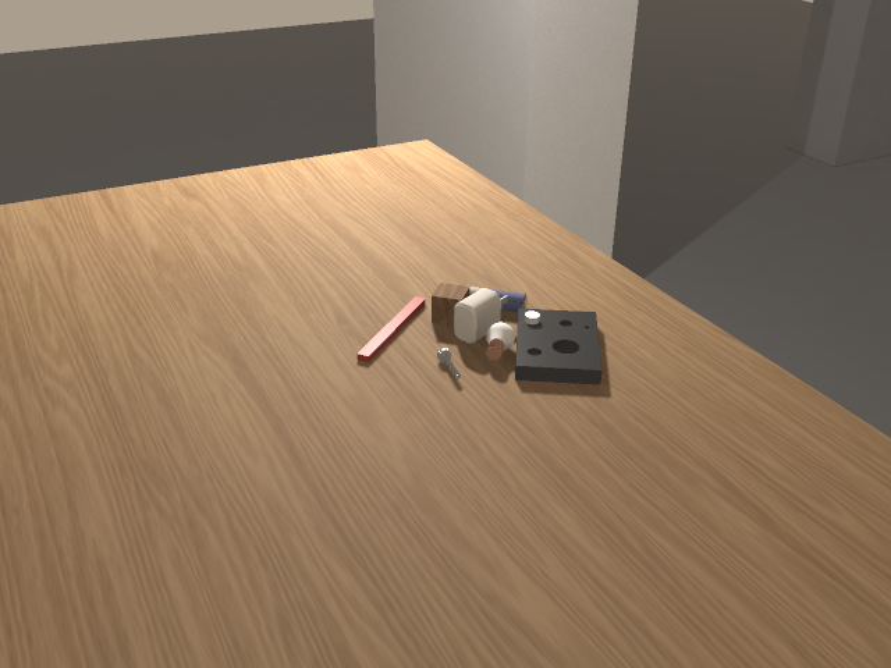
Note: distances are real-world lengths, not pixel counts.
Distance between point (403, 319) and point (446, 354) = 7 cm
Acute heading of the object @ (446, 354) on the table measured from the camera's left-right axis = 72 degrees
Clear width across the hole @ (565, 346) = 2 cm
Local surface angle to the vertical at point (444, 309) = 0 degrees
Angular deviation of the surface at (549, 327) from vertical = 90 degrees
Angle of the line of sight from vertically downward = 60 degrees
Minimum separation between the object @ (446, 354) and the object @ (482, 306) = 3 cm
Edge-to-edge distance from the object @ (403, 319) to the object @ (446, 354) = 5 cm
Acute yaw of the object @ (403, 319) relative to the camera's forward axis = 23 degrees
